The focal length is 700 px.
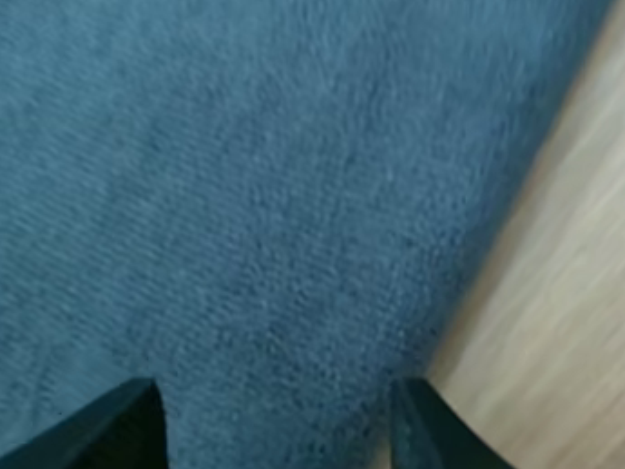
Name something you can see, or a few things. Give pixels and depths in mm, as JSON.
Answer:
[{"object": "towel", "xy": [134, 49], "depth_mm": 169}]

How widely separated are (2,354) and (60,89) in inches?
2.56

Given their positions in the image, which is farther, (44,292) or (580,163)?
(44,292)

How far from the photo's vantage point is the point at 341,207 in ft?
0.472

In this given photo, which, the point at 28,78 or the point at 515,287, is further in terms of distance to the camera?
the point at 28,78

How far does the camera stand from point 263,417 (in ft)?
0.477

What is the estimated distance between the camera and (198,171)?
15.8 centimetres

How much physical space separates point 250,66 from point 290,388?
0.071 m

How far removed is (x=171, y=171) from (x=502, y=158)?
0.242 feet

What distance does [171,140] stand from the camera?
6.38 inches

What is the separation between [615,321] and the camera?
0.431 feet

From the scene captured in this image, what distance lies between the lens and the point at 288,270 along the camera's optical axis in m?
0.147

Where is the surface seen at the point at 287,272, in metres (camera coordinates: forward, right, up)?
(0.147, -0.005, -0.008)

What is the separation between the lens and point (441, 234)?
13.7cm

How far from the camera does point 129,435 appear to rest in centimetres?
10.7

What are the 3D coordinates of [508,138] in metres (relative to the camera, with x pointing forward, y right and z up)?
(0.133, 0.038, 0.019)

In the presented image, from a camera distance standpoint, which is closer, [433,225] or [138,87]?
[433,225]

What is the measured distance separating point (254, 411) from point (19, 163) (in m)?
0.086
